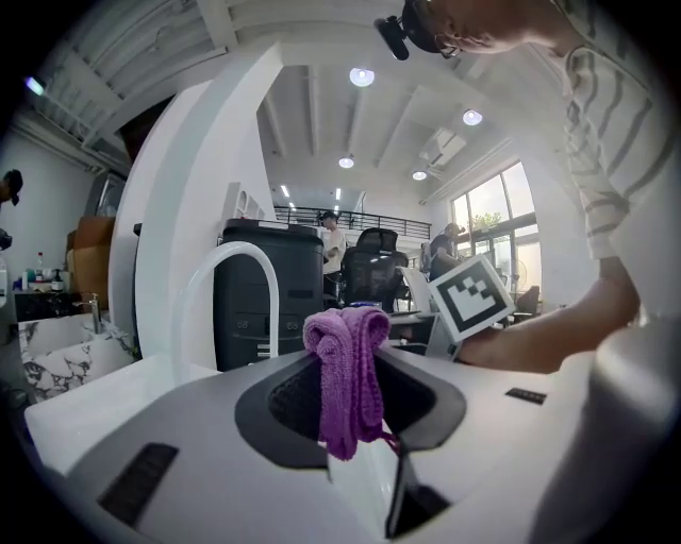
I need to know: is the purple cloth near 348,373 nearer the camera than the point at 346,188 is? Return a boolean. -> True
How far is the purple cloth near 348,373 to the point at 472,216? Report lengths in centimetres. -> 684.9
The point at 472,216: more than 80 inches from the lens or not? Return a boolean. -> True
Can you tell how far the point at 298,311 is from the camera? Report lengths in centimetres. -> 75.3
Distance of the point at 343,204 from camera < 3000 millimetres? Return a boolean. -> False
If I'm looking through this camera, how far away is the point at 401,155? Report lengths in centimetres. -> 495.6
